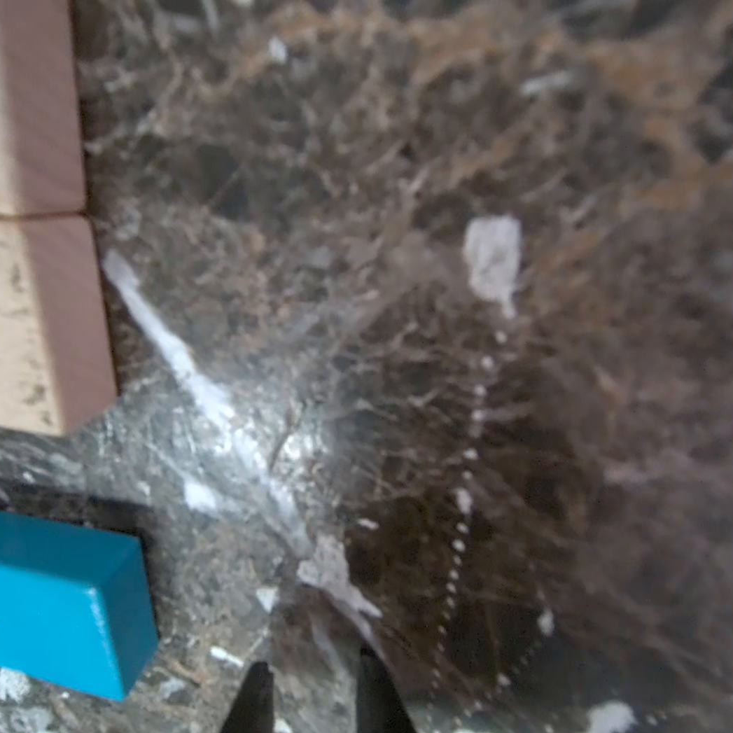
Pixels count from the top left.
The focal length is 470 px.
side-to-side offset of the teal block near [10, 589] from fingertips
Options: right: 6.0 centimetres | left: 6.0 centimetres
left: 6.0 centimetres
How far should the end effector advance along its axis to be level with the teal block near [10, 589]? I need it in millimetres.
6 millimetres.
